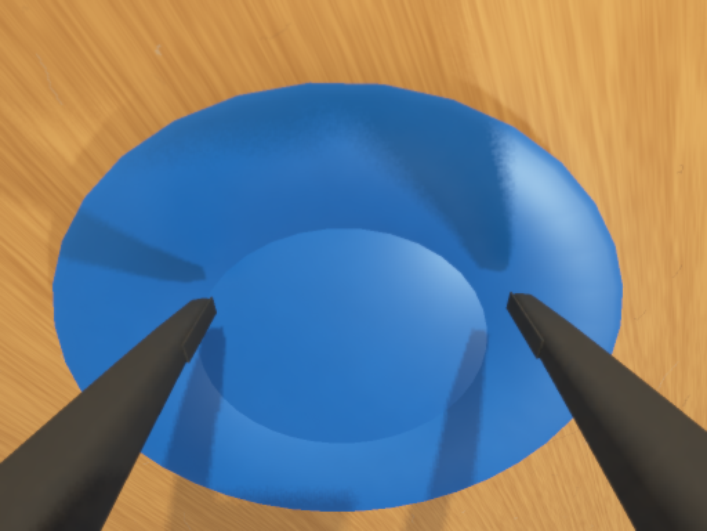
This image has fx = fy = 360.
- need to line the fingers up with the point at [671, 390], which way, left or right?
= right
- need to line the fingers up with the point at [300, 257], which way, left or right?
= left
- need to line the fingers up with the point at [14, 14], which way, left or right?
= left
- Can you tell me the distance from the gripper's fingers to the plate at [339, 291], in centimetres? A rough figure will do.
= 2
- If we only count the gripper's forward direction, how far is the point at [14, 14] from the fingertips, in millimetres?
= 16
